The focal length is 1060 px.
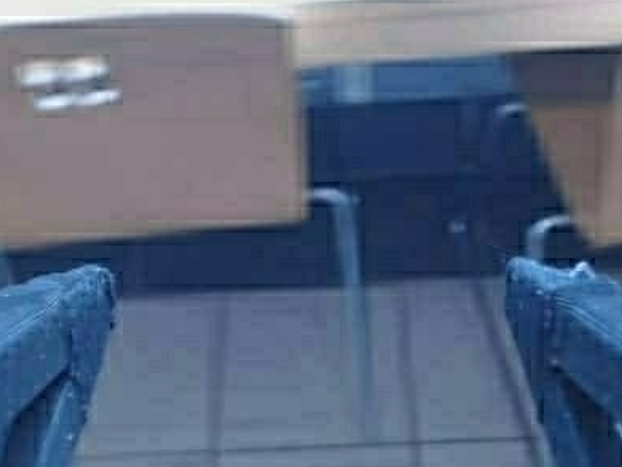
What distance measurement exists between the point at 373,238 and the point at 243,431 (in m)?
0.381

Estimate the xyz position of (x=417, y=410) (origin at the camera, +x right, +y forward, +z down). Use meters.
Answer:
(0.146, 1.447, 0.245)

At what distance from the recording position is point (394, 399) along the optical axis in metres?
1.464

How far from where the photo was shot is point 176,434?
1.470 metres

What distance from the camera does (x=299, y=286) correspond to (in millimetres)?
1609

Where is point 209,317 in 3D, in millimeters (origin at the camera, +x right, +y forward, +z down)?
(-154, 1595, 128)

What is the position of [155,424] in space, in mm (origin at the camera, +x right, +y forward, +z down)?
(-220, 1483, 271)

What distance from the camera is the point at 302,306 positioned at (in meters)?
1.586

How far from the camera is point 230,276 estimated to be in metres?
1.637

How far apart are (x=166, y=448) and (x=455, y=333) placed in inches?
17.44

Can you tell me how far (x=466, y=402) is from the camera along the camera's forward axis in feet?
4.744

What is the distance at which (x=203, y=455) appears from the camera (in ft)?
4.740

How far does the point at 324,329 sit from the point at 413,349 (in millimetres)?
138

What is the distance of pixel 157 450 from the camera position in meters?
1.457

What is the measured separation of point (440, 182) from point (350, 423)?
0.461 metres

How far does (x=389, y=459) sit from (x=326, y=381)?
0.155 meters

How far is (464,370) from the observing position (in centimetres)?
147.8
